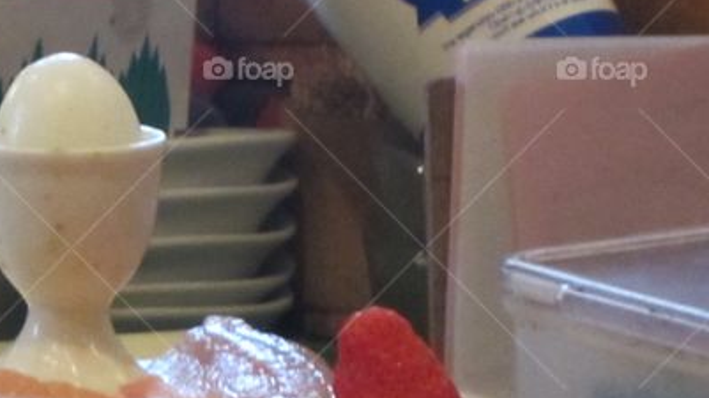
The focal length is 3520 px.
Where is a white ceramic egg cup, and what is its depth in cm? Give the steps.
Pixel: (69, 246)
Edge pixels: (66, 151), (76, 384)
Size in the image = √((76 − 66)² + (384 − 151)²) = 233 px
Real size ≈ 7.4 cm
Depth = focal length × real size ÷ size in the image = 3520 × 7.4 ÷ 233 = 111.8 cm
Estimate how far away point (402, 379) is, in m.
1.055
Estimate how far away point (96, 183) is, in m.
1.101
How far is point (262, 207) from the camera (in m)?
1.480
